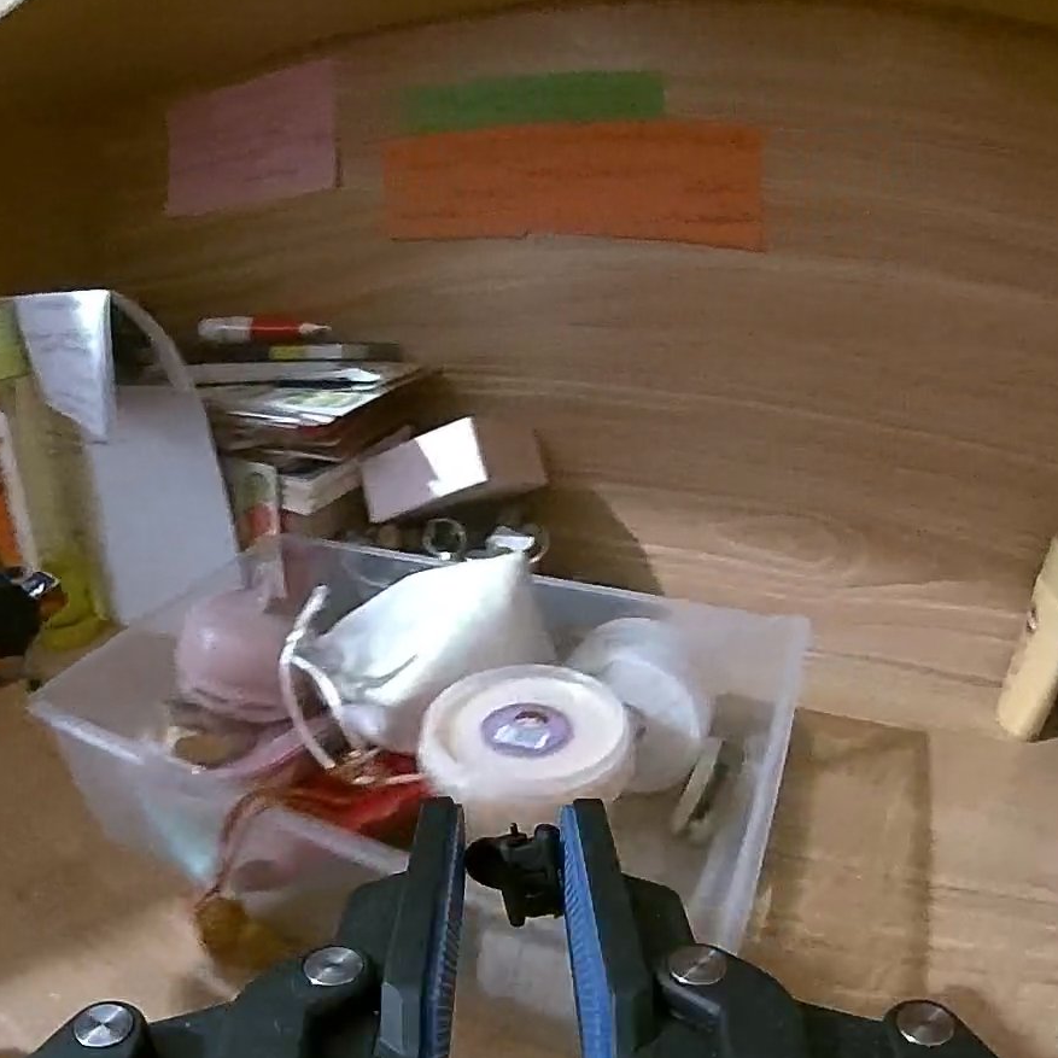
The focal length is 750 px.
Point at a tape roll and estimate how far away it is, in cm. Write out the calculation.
Pixel: (525, 736)
Edge pixels: (428, 779), (625, 706)
Span in the image = sqrt((625 - 428)**2 + (779 - 706)**2) = 210 px
Real span ~ 6.8 cm
Depth = focal length * real span / span in the image = 750 * 6.8 / 210 = 24.3 cm
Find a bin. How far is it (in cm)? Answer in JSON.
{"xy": [758, 805], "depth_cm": 19.0}
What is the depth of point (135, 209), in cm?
42.9
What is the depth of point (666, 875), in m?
0.264
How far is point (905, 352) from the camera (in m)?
0.300
